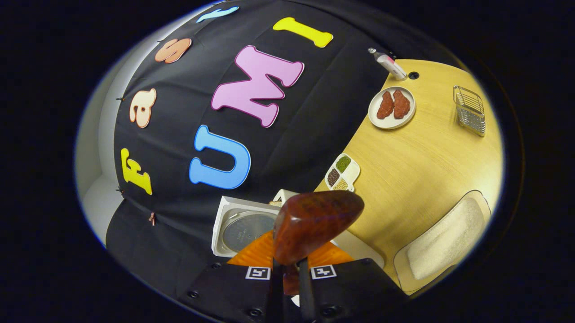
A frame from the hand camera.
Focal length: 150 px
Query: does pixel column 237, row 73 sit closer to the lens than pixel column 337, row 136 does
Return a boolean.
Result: true
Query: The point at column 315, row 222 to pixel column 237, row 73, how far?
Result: 653mm
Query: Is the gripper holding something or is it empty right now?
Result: It is holding a reddish-brown object.
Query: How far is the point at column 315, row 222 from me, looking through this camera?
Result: 59mm
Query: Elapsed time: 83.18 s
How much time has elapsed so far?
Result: 83.18 s
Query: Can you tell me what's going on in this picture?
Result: A fisheye view shows a gripper holding a reddish-brown object near a light wooden table with a plate of brown food, a wire rack and other items, beside a black cloth with colorful letters on it.
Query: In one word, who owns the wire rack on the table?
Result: Unknown
